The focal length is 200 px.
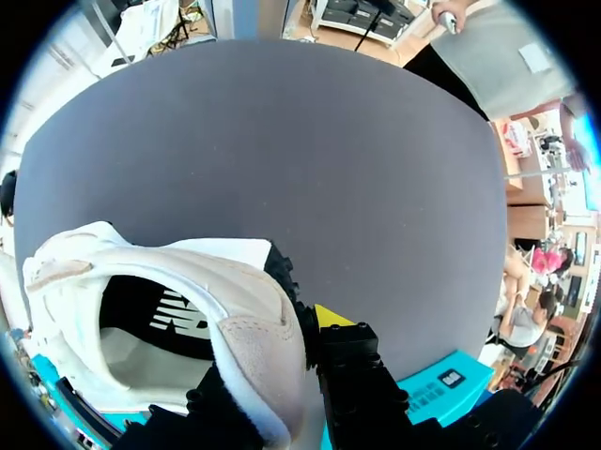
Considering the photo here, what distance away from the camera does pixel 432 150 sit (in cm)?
27.5

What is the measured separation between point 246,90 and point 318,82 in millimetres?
107

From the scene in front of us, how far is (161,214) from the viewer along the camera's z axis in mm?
204

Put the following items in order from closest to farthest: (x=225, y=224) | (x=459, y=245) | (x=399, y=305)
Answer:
1. (x=225, y=224)
2. (x=399, y=305)
3. (x=459, y=245)

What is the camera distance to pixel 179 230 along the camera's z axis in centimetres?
20.9

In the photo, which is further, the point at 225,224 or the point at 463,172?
the point at 463,172

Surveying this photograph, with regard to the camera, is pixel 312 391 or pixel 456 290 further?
pixel 456 290

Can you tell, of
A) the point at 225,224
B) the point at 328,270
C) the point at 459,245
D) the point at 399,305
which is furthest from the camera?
the point at 459,245

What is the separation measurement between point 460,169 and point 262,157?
1.253 feet

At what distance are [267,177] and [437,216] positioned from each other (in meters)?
0.28

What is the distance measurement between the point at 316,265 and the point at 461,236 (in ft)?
0.99

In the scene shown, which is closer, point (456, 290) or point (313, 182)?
point (313, 182)

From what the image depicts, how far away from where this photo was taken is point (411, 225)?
0.871 feet

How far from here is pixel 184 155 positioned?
208mm

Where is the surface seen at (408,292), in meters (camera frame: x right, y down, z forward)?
(0.174, 0.100, 0.268)

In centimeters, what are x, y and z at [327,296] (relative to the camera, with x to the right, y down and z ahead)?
(3.7, 8.6, 24.3)

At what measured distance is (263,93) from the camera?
22.3cm

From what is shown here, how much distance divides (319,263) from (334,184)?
0.331 feet

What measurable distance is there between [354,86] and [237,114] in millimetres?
188

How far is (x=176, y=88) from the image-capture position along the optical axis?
0.20 meters

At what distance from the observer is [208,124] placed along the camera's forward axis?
212mm

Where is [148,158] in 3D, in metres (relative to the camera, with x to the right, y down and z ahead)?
(-0.200, -0.095, 0.198)

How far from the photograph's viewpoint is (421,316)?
27.6 cm
